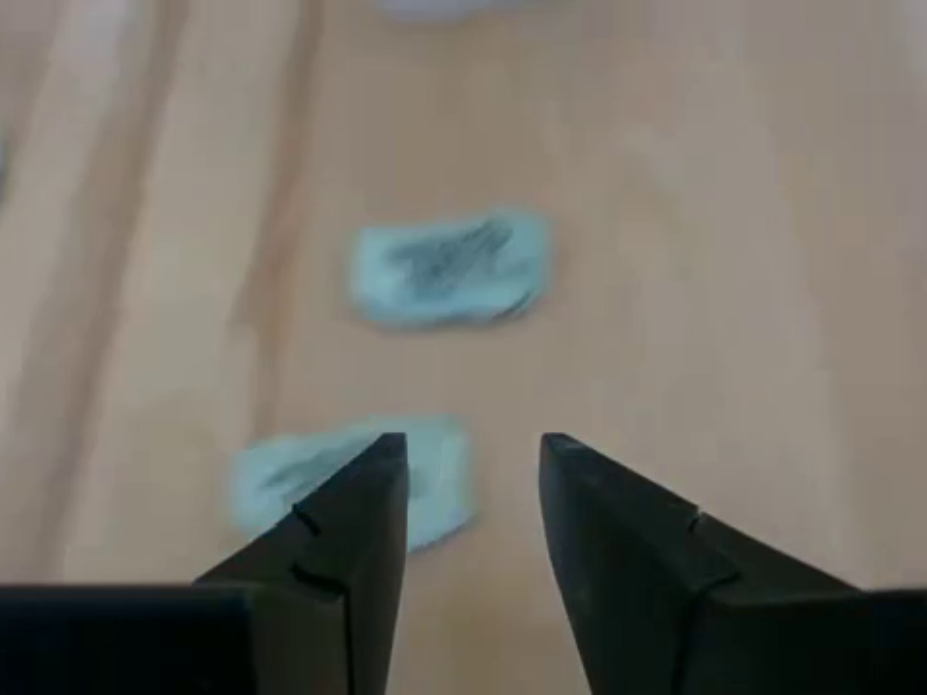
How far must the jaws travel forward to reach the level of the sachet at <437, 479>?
about 0.03 meters
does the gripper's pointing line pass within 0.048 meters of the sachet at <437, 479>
yes
